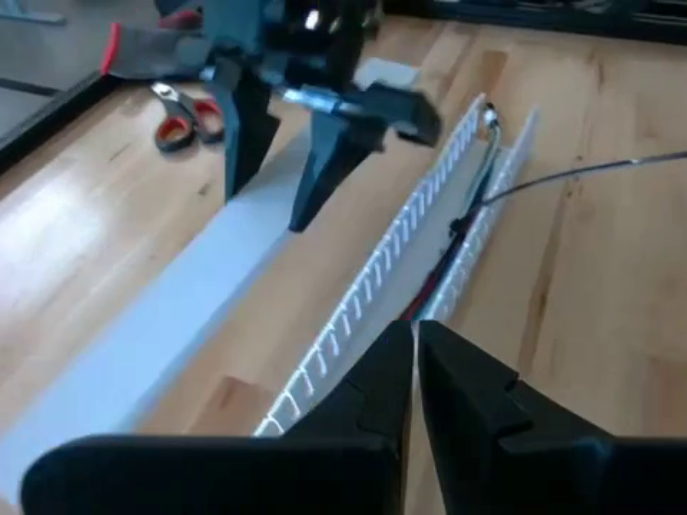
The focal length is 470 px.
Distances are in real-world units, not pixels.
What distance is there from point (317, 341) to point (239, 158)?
129 mm

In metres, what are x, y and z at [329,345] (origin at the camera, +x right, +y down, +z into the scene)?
(-0.008, 0.053, 0.281)

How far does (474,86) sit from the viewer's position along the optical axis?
1.555 feet

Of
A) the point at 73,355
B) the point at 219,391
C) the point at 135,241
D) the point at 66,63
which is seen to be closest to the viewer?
the point at 219,391

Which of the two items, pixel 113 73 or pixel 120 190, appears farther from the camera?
pixel 113 73

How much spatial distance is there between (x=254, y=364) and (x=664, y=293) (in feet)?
0.888

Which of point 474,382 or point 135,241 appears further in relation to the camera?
point 135,241

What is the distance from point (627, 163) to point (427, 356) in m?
0.378

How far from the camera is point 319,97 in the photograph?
266mm

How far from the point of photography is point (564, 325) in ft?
0.937

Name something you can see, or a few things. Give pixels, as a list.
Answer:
- cables (457, 241)

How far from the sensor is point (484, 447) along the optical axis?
61 millimetres

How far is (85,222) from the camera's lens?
0.396 m

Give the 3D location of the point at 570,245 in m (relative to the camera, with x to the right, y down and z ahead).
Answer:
(0.165, -0.009, 0.327)

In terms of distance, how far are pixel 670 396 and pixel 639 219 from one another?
143 mm

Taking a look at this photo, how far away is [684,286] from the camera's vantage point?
29.3 centimetres

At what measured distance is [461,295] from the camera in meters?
0.308

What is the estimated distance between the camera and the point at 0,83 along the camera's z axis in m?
2.754
